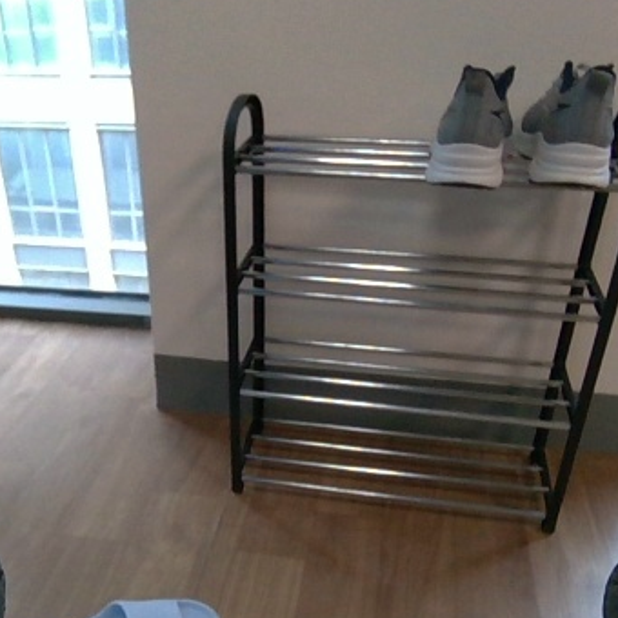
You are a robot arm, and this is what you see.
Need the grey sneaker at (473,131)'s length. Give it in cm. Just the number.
11.5
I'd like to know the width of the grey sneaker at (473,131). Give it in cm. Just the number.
7.2
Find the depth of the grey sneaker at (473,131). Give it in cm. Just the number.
75.1
